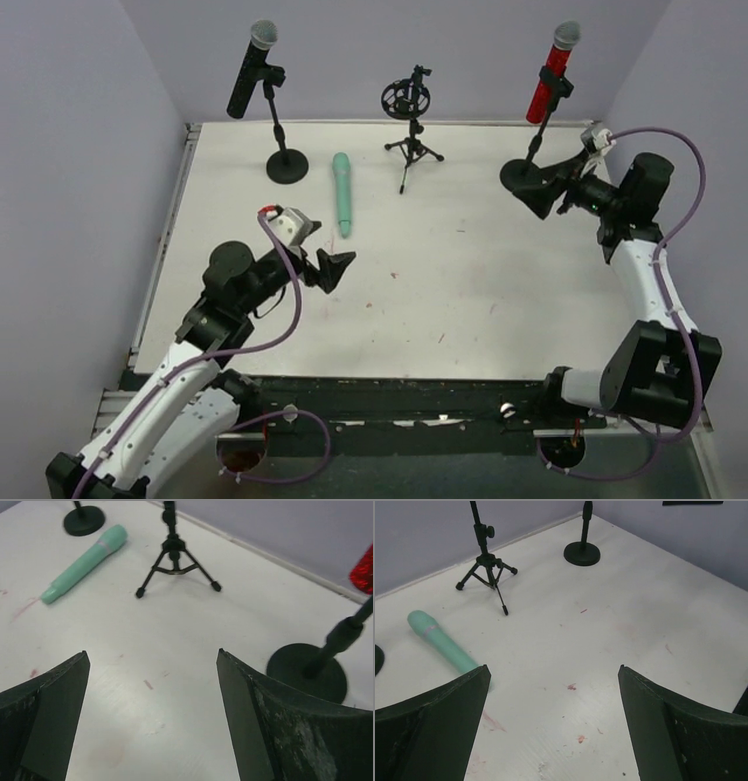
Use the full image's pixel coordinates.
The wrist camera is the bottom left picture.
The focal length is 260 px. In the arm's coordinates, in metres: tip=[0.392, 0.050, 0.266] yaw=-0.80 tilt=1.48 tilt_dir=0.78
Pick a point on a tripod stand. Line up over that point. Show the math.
Tripod stand: at (175, 563)
Where the gripper would land: (177, 742)
Error right in the picture ≈ 0.009 m
Error up in the picture ≈ 0.298 m
Picture right, in the arm's axes = (cos(yaw), sin(yaw)) = (cos(-0.80), sin(-0.80)) = (0.697, -0.717)
Picture up, in the arm's axes = (-sin(yaw), cos(yaw)) = (0.717, 0.697)
Move = error right × picture right + error up × picture up = 0.009 × (0.697, -0.717) + 0.298 × (0.717, 0.697) = (0.220, 0.201) m
New position = tip + move = (0.392, 0.050) + (0.220, 0.201) = (0.612, 0.251) m
Distance to move = √(0.220² + 0.201²) = 0.298 m
Lined up already (within 0.02 m)? 0.298 ≥ 0.02, so no
